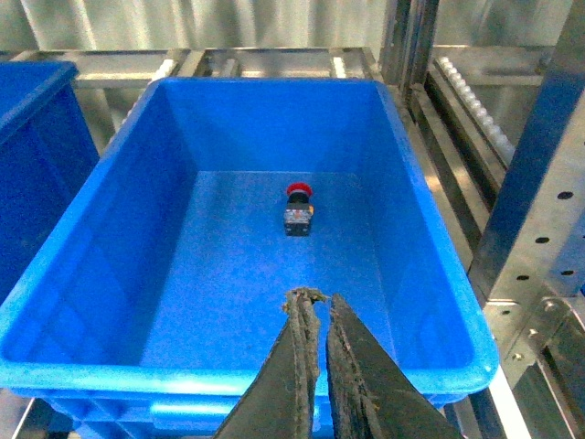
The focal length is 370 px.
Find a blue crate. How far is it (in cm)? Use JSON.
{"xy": [143, 319], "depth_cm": 43.1}
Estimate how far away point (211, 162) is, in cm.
63.2
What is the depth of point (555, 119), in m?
0.27
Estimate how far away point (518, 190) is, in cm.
32.1
